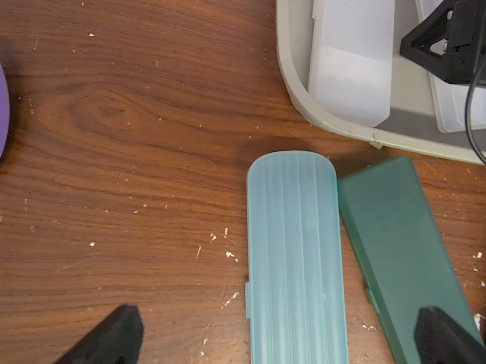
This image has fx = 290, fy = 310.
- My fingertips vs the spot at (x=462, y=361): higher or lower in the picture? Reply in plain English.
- The fingertips are higher in the picture.
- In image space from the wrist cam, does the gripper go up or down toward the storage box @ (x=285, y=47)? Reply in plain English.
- I'd say up.
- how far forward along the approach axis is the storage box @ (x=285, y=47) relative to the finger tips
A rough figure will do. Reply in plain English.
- That'd be 151 mm.
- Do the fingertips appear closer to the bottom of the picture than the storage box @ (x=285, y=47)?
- Yes.
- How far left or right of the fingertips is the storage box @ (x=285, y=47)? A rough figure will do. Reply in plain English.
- Probably 5 mm right.
